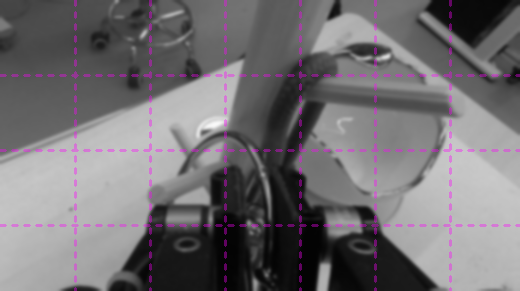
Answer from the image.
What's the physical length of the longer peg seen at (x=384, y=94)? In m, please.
0.040 meters, roughly.
